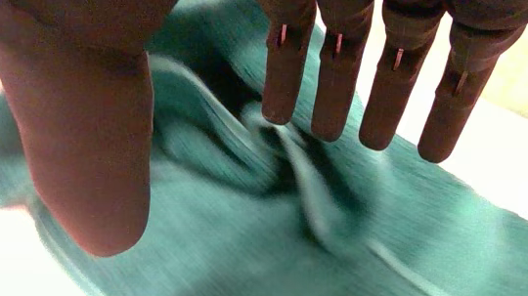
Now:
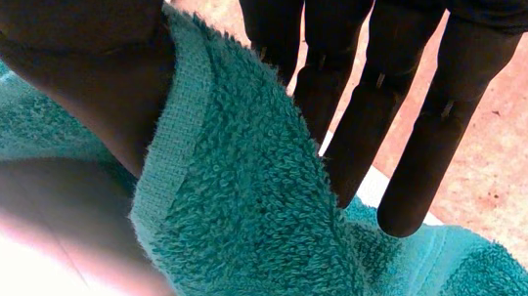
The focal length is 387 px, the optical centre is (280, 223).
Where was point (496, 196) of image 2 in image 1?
out of view
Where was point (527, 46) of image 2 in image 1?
out of view
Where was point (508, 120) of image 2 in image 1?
out of view
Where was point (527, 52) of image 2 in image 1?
out of view
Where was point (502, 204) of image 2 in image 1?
out of view
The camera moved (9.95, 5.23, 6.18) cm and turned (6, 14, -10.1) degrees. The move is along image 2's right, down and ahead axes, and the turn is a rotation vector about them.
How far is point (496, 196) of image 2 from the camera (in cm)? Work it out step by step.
In image 1: out of view, so can't triangulate
Estimated depth ≈ 53.3 cm
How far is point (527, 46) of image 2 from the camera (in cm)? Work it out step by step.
In image 1: out of view, so can't triangulate
Estimated depth ≈ 49.3 cm
